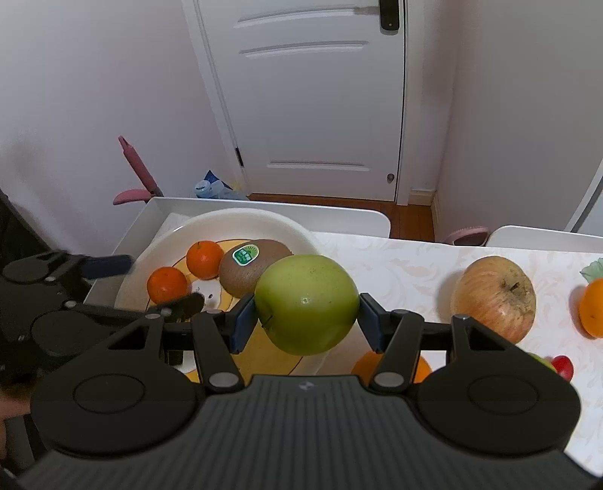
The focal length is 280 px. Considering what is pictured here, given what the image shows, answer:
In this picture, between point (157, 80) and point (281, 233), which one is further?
point (157, 80)

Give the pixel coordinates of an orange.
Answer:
(592, 309)

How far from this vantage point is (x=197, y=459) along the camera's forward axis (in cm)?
3.2

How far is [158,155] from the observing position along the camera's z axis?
881 mm

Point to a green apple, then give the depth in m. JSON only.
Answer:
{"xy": [307, 303], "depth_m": 0.113}

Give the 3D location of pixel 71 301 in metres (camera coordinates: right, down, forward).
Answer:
(-0.140, 0.042, 0.121)

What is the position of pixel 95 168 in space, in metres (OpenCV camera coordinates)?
(-0.592, -0.177, 0.618)

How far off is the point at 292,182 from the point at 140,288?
1222 mm

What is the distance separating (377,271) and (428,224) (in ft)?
3.70

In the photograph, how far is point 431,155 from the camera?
3.647ft

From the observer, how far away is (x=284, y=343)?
118 millimetres

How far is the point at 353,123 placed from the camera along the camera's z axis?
3.575 ft

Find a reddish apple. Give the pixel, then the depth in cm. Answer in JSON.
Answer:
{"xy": [494, 298], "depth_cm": 15.2}

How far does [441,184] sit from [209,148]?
3.457ft

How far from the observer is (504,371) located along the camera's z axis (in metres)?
0.05

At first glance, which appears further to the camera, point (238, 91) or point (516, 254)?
point (238, 91)

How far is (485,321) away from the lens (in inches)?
5.97

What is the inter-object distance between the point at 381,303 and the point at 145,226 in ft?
0.88

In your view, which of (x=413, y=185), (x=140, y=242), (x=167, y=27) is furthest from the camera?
(x=413, y=185)

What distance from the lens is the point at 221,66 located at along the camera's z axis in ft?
3.25
